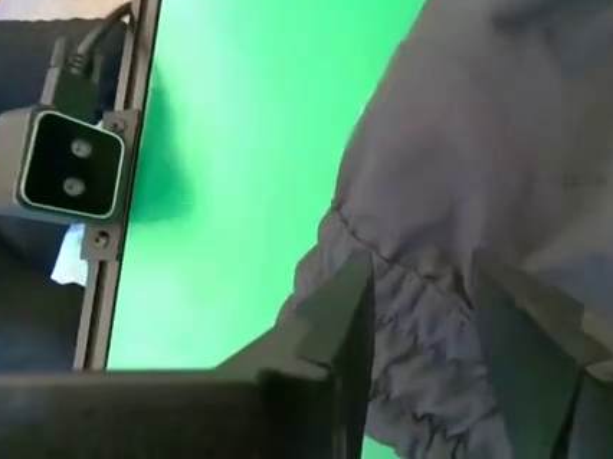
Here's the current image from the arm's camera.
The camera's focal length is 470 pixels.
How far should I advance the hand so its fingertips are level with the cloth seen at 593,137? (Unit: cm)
7.7

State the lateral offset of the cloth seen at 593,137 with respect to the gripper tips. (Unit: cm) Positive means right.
7.3

